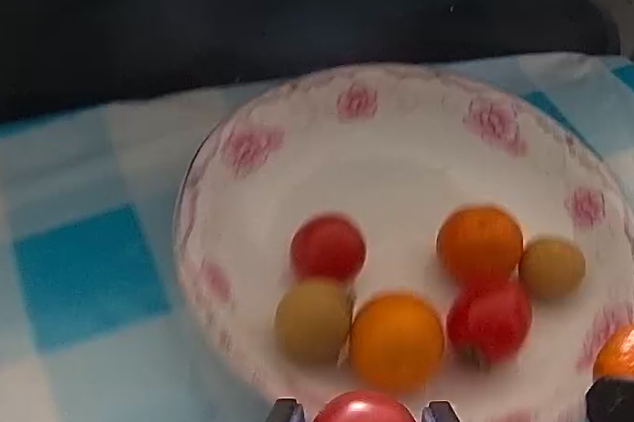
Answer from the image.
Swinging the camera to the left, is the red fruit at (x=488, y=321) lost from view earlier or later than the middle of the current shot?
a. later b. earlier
b
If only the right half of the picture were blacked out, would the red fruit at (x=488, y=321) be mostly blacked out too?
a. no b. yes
b
